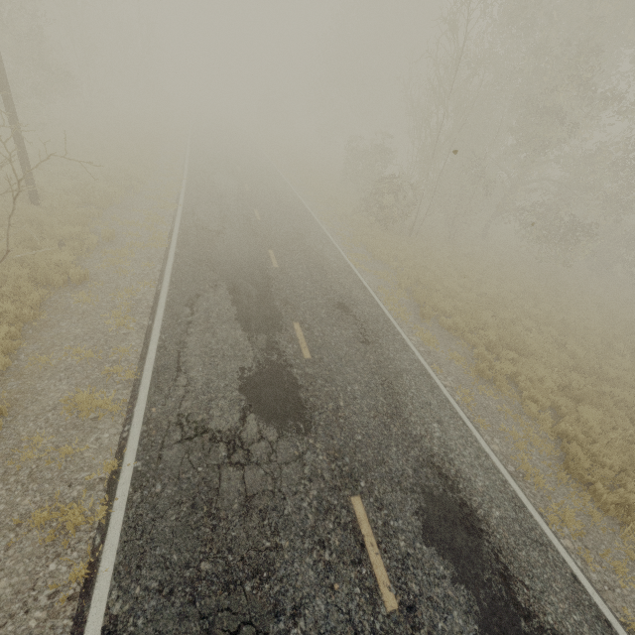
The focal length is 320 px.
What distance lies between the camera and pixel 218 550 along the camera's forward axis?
4.47 metres

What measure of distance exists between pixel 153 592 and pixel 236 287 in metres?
7.63

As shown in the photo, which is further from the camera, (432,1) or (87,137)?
(432,1)

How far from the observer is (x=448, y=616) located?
14.5 feet

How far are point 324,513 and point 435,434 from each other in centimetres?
326

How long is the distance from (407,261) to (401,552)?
1253 centimetres

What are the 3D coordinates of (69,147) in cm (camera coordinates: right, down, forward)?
(-1411, -970, 1809)

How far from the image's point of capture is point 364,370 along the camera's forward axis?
8.30m

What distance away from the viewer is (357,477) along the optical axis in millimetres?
5785

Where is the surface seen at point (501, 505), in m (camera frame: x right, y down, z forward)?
(3.54, 3.62, 6.11)

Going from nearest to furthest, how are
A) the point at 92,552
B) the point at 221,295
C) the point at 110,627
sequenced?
the point at 110,627
the point at 92,552
the point at 221,295

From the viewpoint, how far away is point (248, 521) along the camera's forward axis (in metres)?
4.83

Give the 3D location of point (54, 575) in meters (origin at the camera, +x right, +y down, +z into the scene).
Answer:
(-3.34, 3.28, 4.03)

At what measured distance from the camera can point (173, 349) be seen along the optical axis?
7441 mm

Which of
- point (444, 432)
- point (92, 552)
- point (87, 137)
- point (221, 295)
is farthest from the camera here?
point (87, 137)

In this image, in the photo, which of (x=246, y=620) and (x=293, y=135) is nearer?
(x=246, y=620)

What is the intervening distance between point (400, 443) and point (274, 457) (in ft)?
8.82

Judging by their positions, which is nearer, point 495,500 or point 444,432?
point 495,500

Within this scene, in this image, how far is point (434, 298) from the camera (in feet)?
42.9

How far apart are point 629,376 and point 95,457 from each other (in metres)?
15.8

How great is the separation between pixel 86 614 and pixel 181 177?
19782mm

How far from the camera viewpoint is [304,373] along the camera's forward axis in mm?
7660

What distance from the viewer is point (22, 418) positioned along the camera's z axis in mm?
5555
